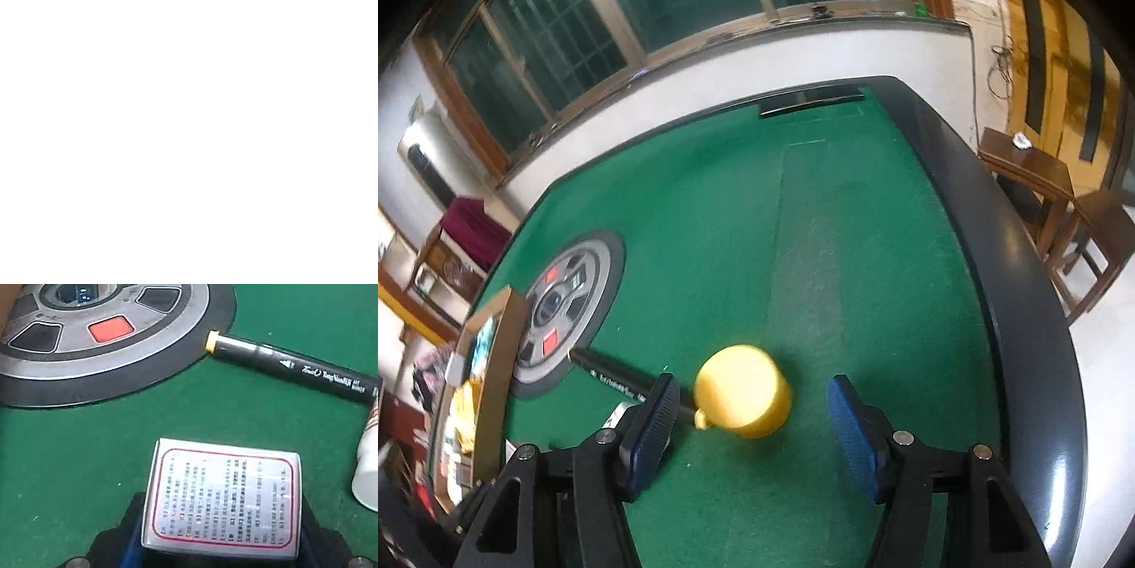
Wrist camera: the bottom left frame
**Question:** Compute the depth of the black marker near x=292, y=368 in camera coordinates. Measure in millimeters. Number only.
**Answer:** 179

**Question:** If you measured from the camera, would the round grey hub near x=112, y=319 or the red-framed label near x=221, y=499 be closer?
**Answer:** red-framed label

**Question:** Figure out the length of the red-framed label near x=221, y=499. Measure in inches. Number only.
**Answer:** 1.8

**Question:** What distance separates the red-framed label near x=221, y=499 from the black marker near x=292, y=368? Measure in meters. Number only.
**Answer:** 0.103

